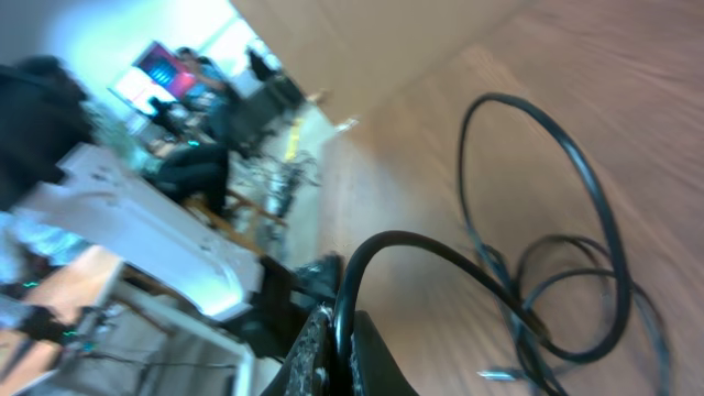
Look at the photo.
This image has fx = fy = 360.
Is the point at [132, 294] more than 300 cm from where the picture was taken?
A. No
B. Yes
A

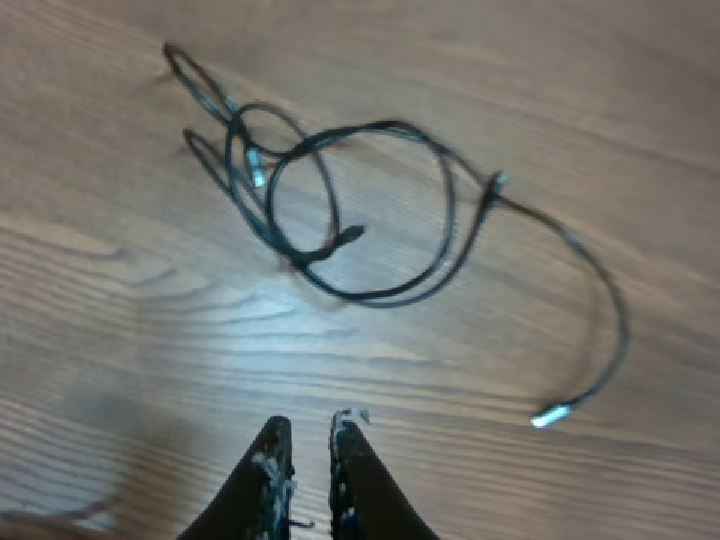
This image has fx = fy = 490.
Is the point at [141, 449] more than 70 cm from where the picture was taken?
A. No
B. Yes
A

